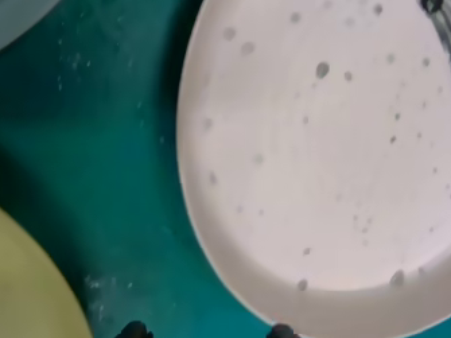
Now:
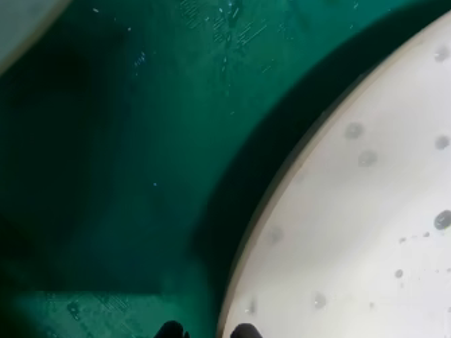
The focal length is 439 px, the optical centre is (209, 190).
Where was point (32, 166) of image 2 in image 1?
[55, 87]
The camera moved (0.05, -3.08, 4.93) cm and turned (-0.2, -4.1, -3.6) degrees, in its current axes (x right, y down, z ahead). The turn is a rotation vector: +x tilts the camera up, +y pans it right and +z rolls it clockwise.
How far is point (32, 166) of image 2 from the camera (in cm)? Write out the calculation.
Match in image 1: (55, 87)
Lens distortion: small
Without the rotation = (55, 87) rotated by (0.2, 4.1, 3.6) degrees = (96, 79)
Shift in y = 79 − 166 = -87 px
Pixels from centre = 79 − 190 = -111 px
Depth = (focal length × move down − pixels from centre × move ahead) ÷ shift = (439 × (-3.08) − (-111) × 4.93) ÷ (-87) = (-1352.12 − (-547.23)) ÷ (-87) = -804.89 ÷ (-87) = 9.3 cm
